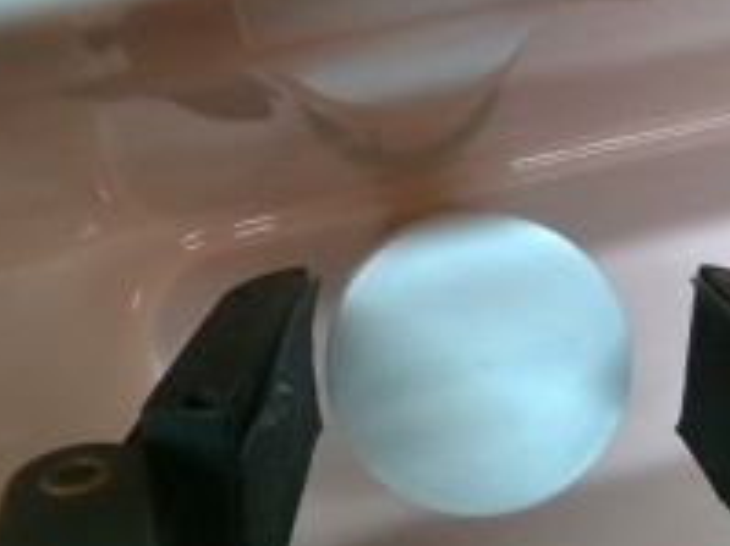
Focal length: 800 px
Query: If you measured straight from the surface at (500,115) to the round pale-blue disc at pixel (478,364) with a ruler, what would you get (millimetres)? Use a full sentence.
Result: The straight-line distance between the surface at (500,115) and the round pale-blue disc at pixel (478,364) is 61 millimetres.
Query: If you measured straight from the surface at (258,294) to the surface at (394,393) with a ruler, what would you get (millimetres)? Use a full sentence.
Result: The straight-line distance between the surface at (258,294) and the surface at (394,393) is 23 millimetres.
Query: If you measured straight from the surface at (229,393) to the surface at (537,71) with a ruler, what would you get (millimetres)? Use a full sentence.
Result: The straight-line distance between the surface at (229,393) and the surface at (537,71) is 99 millimetres.
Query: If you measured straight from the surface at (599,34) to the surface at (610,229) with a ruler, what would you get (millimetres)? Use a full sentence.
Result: The straight-line distance between the surface at (599,34) and the surface at (610,229) is 38 millimetres.
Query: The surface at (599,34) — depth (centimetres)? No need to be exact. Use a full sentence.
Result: From the viewpoint of this photo, the surface at (599,34) is 15 centimetres away.
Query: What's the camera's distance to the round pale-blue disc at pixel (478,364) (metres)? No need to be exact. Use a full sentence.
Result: The camera is separated from the round pale-blue disc at pixel (478,364) by 0.11 metres.
